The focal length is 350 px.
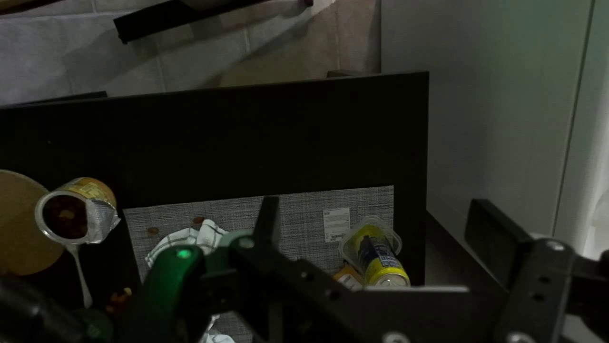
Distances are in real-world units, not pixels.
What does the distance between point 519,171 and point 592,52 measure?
0.654ft

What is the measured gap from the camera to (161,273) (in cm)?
9.7

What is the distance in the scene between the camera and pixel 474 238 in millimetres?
153

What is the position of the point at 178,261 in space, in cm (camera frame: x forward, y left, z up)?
(10.2, 3.8, -2.6)

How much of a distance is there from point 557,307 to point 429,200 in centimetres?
85.7

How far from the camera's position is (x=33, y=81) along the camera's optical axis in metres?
1.187

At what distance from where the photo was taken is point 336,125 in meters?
0.547

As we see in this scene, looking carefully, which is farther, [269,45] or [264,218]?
[269,45]

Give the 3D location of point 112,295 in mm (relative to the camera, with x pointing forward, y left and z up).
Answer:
(608, 338, -213)

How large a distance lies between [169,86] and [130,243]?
2.611 ft

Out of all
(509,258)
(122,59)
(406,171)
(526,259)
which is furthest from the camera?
(122,59)

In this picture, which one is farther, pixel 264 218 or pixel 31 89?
pixel 31 89

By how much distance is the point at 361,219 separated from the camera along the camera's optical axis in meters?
0.602

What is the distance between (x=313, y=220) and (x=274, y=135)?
0.532 ft

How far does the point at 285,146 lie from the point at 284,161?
2.5 centimetres

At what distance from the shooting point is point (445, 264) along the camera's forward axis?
813mm

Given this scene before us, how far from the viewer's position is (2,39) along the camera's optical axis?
44.93 inches

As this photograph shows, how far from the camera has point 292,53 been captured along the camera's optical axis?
1230 millimetres

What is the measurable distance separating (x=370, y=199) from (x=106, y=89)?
1.072m

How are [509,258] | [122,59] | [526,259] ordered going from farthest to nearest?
[122,59] → [509,258] → [526,259]

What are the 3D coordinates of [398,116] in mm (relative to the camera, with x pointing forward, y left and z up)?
(550, -144, 89)

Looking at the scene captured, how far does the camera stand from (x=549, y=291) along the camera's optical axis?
0.285 feet
